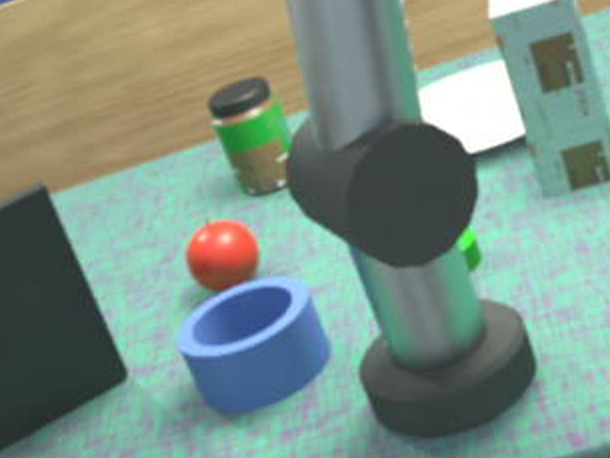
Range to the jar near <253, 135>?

about 117.7 cm

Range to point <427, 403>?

about 73.9 cm

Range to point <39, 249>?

about 86.7 cm

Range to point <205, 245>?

about 101.8 cm

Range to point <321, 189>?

about 71.2 cm

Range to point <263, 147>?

about 118.3 cm

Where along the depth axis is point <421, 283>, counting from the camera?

about 73.0 cm

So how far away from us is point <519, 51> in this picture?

about 93.9 cm

